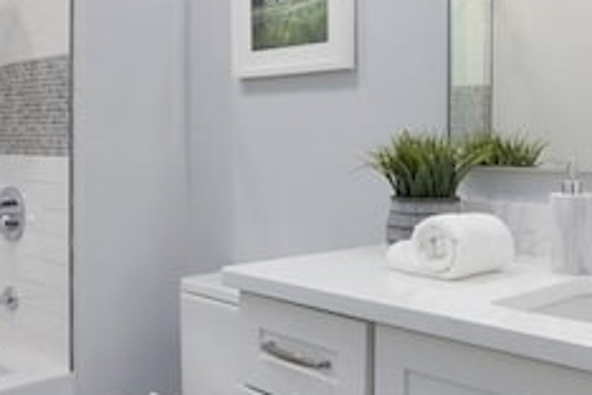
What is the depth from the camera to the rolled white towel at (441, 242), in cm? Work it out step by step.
Opposite edges: (386, 251), (514, 242)
Actual size across the line of sight ~ 21.3 cm
Apparent size = sqrt((514 - 386)**2 + (251 - 242)**2) = 128 px
Focal length ~ 770 px
Depth = focal length * actual size / apparent size = 770 * 21.3 / 128 = 128.1 cm
